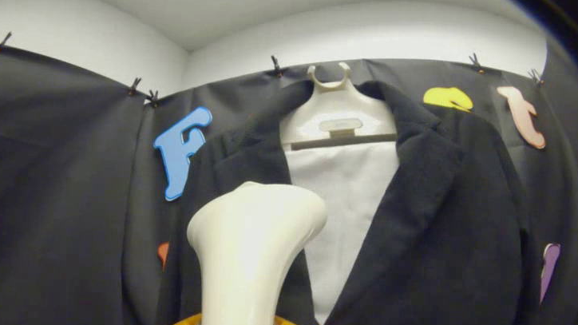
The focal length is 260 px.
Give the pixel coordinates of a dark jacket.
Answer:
(440, 241)

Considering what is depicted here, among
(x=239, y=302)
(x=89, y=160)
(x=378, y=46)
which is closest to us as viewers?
(x=239, y=302)

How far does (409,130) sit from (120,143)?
33.95 inches

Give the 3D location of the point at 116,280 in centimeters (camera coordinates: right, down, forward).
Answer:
(-50.5, 38.4, 55.3)

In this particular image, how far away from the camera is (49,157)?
0.493 metres

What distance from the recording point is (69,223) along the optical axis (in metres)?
0.493

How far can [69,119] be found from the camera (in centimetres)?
57.6

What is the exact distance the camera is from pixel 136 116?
2.788ft

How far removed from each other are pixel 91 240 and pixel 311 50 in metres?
1.395

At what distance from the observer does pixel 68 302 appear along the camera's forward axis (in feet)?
1.255

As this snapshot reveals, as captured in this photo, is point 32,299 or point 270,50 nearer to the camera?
point 32,299

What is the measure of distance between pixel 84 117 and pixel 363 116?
82.6cm

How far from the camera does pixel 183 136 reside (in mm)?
817

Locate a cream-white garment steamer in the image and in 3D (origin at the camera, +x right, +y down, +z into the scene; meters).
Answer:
(240,297), at (-0.019, 0.067, 0.097)

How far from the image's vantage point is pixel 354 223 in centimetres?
19.2

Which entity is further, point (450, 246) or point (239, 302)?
point (450, 246)

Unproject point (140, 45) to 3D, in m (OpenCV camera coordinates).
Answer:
(-0.888, -0.961, 1.316)

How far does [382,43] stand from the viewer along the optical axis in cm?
112.8

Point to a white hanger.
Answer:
(338,113)

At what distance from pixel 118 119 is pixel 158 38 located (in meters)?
1.179
